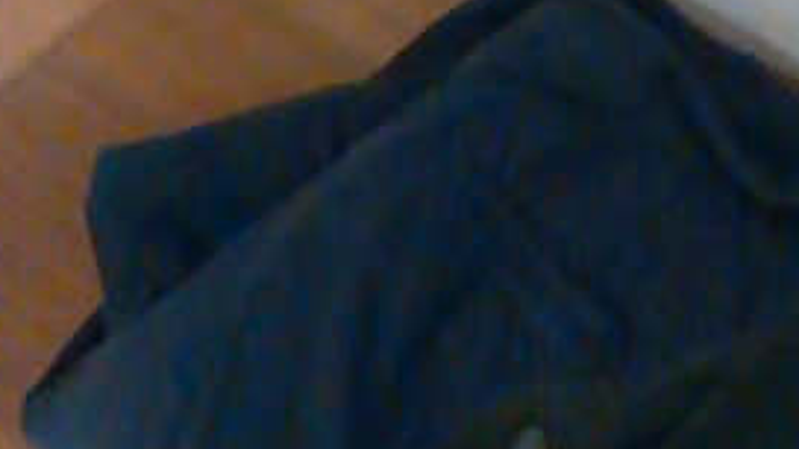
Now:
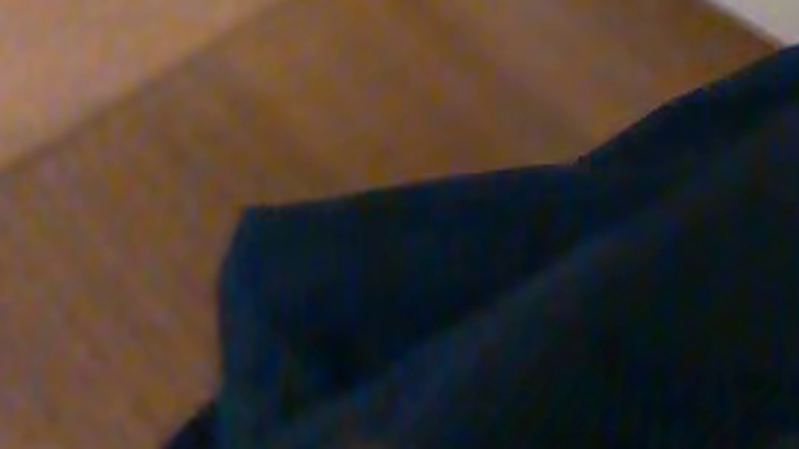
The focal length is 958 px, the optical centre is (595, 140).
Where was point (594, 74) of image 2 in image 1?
[380, 14]
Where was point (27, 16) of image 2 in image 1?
out of view
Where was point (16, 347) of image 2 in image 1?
out of view
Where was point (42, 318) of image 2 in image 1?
out of view
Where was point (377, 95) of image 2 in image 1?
[201, 61]
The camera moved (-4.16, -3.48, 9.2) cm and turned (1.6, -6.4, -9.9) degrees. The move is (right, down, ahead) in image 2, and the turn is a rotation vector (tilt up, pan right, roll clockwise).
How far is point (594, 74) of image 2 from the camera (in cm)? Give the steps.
In image 1: (380, 14)
Lens distortion: small
Corrected for the turn = (380, 14) rotated by (-1.6, 6.4, 9.9) degrees = (512, 18)
Parallax in x = 512 - 594 = -82 px
Pixels from centre = 512 - 595 = -83 px
Depth = (focal length * move right - pixels from centre * move ahead) / parallax = (958 * (-4.16) - (-83) * 9.2) / (-82) = (-3985.28 - (-763.6)) / (-82) = -3221.68 / (-82) = 39.3 cm
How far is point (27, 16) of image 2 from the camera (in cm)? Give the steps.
In image 1: out of view, so can't triangulate
Depth by eye: about 35.2 cm
